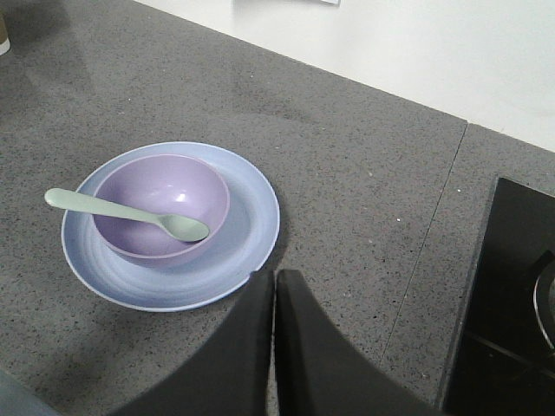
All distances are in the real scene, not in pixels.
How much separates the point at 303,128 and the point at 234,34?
10.26 inches

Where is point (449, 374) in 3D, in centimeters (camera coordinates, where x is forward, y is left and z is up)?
(38.5, -15.3, -16.0)

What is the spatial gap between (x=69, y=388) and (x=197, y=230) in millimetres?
176

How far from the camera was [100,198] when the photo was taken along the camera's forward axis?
40.9cm

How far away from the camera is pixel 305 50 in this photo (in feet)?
2.303

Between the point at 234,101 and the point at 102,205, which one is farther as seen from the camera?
the point at 234,101

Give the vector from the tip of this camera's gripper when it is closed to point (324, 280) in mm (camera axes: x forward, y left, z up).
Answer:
(322, -49, -59)

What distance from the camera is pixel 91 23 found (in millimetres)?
748

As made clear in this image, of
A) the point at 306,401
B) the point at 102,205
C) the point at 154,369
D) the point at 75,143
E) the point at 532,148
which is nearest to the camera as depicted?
the point at 306,401

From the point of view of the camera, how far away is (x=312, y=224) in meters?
0.491

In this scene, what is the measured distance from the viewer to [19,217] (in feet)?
1.514

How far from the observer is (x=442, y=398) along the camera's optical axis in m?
0.371

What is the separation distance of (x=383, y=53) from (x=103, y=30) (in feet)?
1.525

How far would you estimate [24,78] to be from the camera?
625 millimetres

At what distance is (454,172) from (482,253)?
0.433ft

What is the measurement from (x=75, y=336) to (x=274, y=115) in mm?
378

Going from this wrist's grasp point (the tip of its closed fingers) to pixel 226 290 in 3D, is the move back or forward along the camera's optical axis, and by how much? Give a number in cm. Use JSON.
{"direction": "forward", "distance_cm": 27.5}

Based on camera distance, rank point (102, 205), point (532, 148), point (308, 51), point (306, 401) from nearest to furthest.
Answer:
1. point (306, 401)
2. point (102, 205)
3. point (532, 148)
4. point (308, 51)

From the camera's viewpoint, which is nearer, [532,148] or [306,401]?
[306,401]

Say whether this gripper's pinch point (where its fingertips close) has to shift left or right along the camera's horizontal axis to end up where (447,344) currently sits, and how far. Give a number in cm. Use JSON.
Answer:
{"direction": "right", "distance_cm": 16.0}

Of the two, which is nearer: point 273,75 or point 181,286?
point 181,286

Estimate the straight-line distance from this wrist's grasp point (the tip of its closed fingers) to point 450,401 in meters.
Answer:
0.321

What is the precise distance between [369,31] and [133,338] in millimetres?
510

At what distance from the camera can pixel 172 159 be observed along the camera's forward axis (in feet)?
1.529

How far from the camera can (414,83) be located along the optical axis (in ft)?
2.122

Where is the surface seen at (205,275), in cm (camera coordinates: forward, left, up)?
(42.5, 7.0, -8.0)

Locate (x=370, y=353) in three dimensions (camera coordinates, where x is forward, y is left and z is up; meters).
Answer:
(0.394, -0.085, -0.145)
